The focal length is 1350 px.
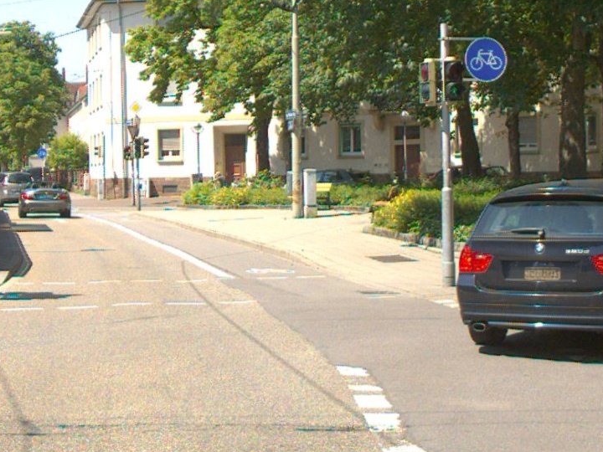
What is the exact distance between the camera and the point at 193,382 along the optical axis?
33.1 feet

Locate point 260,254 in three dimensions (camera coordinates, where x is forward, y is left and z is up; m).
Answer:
(26.87, 0.81, -0.53)

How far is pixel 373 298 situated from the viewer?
17393 mm

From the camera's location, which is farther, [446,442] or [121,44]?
[121,44]

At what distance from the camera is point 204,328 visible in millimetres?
13695

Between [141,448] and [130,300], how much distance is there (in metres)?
8.94

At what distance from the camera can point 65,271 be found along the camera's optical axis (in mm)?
22233

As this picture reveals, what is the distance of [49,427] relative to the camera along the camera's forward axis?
834 centimetres

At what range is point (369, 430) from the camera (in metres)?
8.50

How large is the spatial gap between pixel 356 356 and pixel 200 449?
398 cm

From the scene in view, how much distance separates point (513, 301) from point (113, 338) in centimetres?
375

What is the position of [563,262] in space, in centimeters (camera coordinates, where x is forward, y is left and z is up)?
(1115, -207, -27)

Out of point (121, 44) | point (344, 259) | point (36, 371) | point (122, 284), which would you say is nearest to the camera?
point (36, 371)

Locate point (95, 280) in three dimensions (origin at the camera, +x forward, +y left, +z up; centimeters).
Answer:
(2019, 310, -79)

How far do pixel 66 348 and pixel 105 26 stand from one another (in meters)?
60.8

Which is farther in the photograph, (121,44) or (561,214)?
(121,44)

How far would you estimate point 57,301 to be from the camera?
16540mm

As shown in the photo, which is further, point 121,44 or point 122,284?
point 121,44

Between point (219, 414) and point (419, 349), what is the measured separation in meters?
3.63

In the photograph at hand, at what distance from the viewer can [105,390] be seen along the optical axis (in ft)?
31.7

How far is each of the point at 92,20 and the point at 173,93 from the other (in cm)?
993

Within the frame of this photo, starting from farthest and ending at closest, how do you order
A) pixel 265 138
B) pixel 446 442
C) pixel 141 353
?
1. pixel 265 138
2. pixel 141 353
3. pixel 446 442

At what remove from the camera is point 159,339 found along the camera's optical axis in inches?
499
